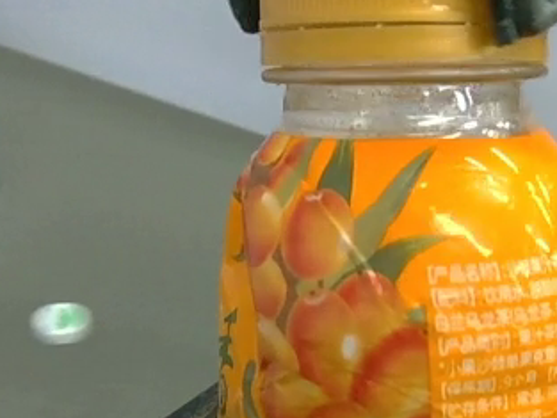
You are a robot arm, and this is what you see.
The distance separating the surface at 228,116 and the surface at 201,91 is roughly 3.9 cm.
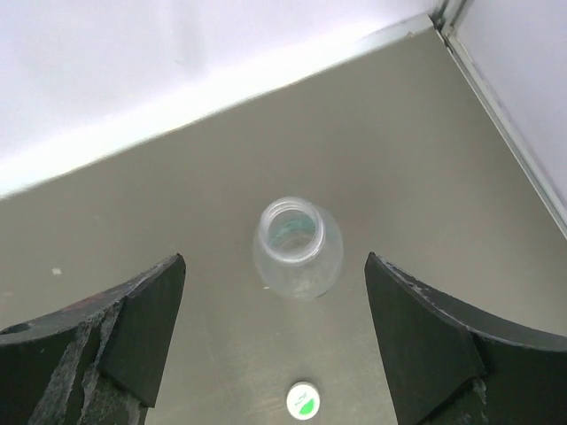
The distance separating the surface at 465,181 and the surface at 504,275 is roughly 11.1 cm.
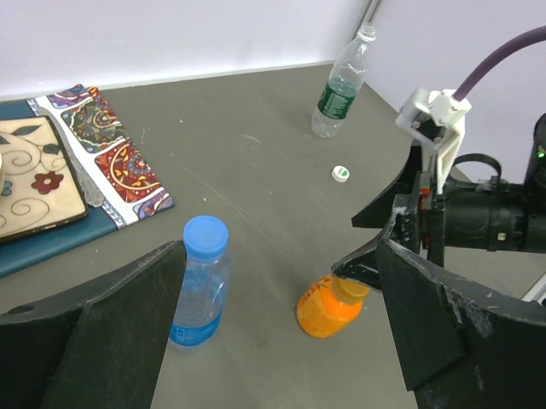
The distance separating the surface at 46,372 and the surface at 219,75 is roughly 77.6 cm.
